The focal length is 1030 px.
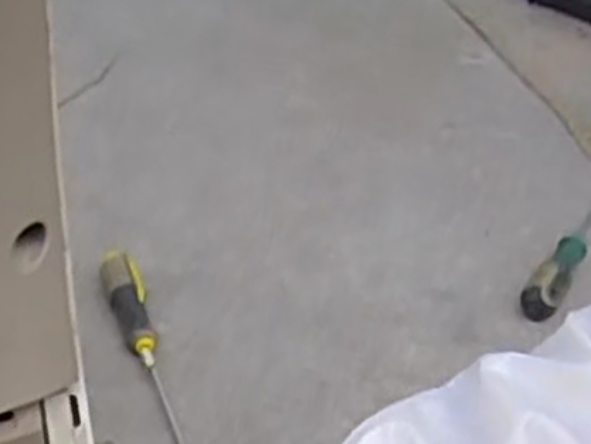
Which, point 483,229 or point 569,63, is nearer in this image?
point 483,229

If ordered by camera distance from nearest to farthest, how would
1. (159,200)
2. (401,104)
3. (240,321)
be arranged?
(240,321) → (159,200) → (401,104)

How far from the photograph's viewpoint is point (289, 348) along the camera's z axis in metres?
0.90

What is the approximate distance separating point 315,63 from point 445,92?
0.528 feet

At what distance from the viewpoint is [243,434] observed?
82.2 cm

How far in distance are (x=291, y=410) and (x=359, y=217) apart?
0.26 meters

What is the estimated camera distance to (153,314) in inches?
35.97

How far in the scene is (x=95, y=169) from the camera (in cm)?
102.5

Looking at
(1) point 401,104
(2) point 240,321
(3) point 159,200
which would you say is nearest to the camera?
(2) point 240,321

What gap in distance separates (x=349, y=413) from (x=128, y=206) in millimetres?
305

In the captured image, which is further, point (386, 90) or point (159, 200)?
point (386, 90)

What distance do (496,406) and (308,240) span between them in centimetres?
68.2

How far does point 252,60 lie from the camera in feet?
4.18

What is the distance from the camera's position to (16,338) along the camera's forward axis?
0.42m

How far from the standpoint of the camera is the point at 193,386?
2.821 ft

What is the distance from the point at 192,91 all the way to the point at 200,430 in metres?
0.49

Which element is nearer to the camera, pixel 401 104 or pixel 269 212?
pixel 269 212

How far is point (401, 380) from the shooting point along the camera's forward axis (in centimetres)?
92.1

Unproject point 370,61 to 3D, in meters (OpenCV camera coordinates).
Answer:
(0.091, -0.196, 1.268)

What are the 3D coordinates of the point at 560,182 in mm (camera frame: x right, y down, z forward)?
(282, -43, 1126)

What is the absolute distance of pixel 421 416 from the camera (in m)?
0.34

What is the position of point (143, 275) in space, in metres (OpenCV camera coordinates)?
(-0.140, 0.050, 0.945)

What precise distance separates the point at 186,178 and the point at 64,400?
2.066 feet
